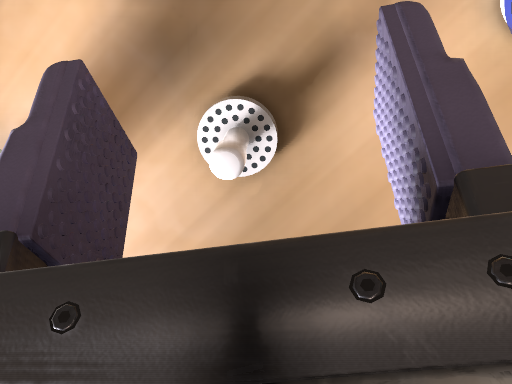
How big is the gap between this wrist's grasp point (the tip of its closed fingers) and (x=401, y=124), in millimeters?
47

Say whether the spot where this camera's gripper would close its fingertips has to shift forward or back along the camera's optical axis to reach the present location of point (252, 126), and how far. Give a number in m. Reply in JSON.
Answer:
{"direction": "forward", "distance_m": 0.097}

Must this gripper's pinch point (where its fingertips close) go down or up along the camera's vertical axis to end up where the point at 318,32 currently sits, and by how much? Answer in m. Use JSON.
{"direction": "up", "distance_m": 0.045}

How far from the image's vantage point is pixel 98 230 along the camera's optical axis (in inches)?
4.45

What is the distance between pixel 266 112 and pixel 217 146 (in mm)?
37

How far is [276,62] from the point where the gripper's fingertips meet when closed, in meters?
0.098

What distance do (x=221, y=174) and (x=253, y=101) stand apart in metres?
0.046

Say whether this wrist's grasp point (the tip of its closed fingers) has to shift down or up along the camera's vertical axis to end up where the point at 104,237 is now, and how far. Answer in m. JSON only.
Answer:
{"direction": "down", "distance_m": 0.039}

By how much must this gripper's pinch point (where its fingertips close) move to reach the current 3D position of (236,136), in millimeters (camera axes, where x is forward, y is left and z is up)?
(85, 4, -3)

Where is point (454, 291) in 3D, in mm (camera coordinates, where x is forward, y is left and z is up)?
(60, -25, -13)

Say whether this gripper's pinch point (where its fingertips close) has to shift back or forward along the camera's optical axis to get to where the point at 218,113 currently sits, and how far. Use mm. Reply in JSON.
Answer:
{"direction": "forward", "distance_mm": 96}

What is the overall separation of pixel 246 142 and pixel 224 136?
0.011 metres

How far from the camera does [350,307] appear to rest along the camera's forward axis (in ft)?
0.202

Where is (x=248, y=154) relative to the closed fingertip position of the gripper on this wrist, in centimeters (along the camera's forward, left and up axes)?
(10.3, -0.1, -0.9)

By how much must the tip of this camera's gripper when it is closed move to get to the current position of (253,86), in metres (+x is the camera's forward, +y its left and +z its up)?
(0.097, -0.003, 0.023)

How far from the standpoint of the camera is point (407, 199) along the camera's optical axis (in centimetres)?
10.2

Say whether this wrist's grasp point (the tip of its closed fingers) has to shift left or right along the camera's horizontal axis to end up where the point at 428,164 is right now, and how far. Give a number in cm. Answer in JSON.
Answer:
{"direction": "right", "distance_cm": 3.5}

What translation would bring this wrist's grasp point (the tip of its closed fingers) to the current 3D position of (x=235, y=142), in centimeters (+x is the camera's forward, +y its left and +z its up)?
(7.3, 0.4, -0.7)

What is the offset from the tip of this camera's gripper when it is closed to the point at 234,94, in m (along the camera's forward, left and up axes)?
(0.100, 0.006, 0.019)

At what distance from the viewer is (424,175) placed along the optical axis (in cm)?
8.6
